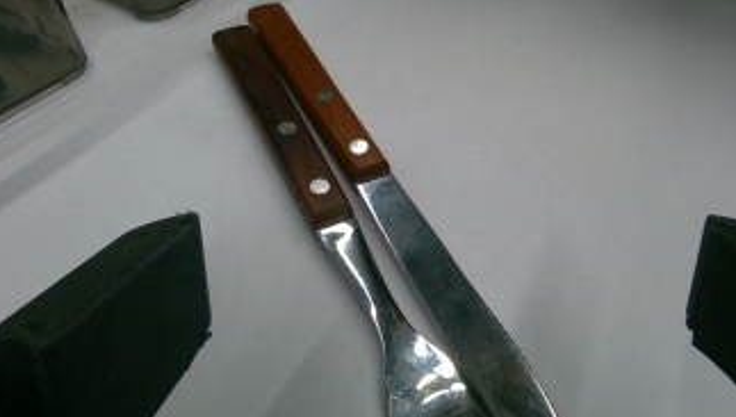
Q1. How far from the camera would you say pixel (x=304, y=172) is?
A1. Estimated at 150 mm.

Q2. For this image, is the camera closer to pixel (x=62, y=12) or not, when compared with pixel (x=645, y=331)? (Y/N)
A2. N

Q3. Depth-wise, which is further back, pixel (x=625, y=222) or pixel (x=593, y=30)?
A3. That would be pixel (x=593, y=30).

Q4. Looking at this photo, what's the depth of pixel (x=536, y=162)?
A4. I'd say 170 mm.

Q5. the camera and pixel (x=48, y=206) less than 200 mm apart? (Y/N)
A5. Y

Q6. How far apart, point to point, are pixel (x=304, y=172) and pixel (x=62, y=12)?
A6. Around 102 mm.

